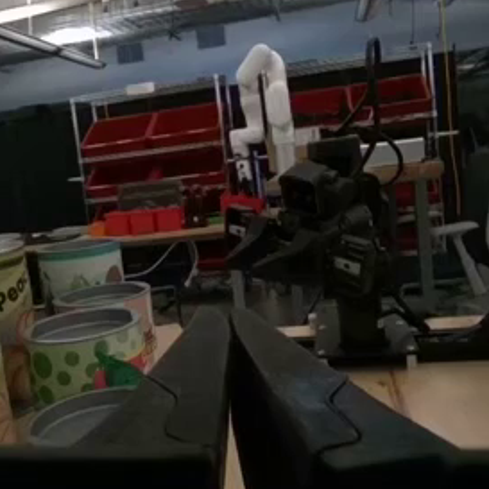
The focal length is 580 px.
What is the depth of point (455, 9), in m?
5.223
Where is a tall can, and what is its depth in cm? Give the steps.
Pixel: (79, 262)
Edges: (42, 275), (120, 261)
Apparent span = √((120 − 42)² + (275 − 261)²) = 79 px
Real span ≈ 5.6 cm
Depth = focal length × real span / apparent span = 580 × 5.6 / 79 = 41.1 cm
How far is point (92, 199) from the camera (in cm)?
462.5
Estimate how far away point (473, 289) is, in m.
3.369
